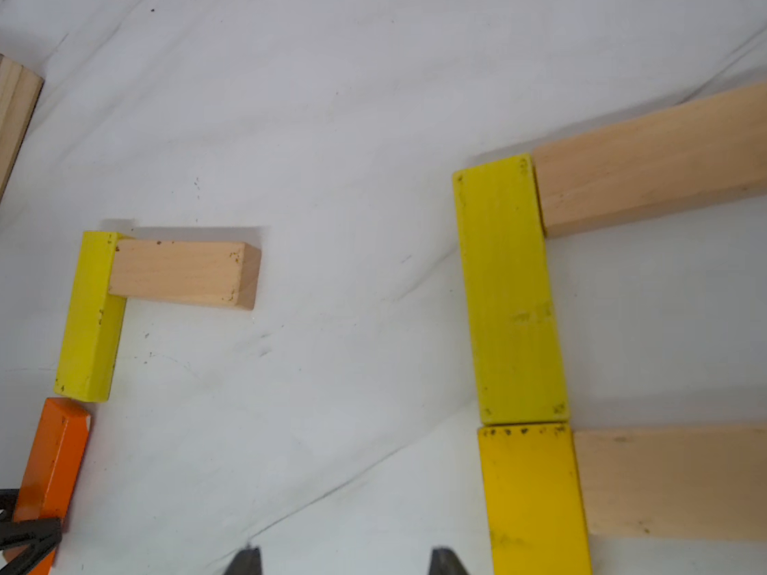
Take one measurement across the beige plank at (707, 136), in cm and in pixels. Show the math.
Real size ≈ 3.1 cm
Edge pixels: (697, 100), (725, 200)
Size in the image = √((725 − 697)² + (200 − 100)²) = 104 px
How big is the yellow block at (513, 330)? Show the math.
Real size ≈ 8.8 cm
Edge pixels: (492, 162), (526, 423)
Size in the image = √((526 − 492)² + (423 − 162)²) = 263 px
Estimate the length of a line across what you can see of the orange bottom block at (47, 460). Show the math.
Real size ≈ 2.9 cm
Edge pixels: (29, 456), (78, 469)
Size in the image = √((78 − 29)² + (469 − 456)²) = 51 px
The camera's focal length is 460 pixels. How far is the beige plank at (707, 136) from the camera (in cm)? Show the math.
Distance from the camera = focal length × real size / size in the image = 460 × 3.1 / 104 = 13.7 cm
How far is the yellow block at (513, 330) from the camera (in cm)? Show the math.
Distance from the camera = focal length × real size / size in the image = 460 × 8.8 / 263 = 15.4 cm
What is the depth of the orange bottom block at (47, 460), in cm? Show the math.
Distance from the camera = focal length × real size / size in the image = 460 × 2.9 / 51 = 26.2 cm
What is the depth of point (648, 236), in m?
0.158
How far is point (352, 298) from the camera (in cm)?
20.4
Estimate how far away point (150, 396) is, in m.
0.246
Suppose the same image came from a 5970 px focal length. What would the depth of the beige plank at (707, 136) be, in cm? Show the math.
Distance from the camera = focal length × real size / size in the image = 5970 × 3.1 / 104 = 178.0 cm
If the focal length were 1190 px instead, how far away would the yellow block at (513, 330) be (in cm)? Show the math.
Distance from the camera = focal length × real size / size in the image = 1190 × 8.8 / 263 = 39.8 cm
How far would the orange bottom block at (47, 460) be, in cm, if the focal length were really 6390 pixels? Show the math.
Distance from the camera = focal length × real size / size in the image = 6390 × 2.9 / 51 = 363.4 cm
